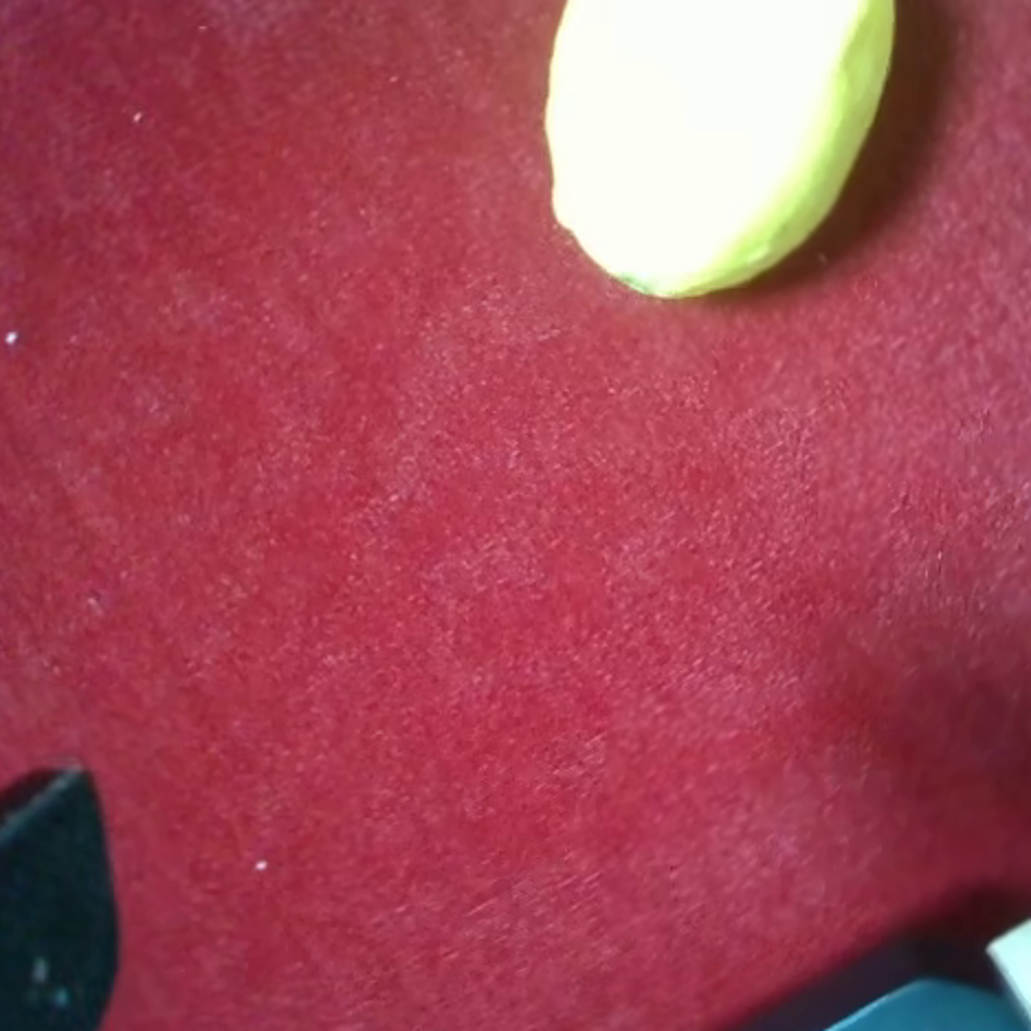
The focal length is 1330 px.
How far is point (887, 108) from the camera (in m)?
0.28
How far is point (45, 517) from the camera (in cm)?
30.2
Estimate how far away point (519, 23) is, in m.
0.28
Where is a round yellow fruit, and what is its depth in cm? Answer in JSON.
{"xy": [711, 108], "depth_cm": 22.8}
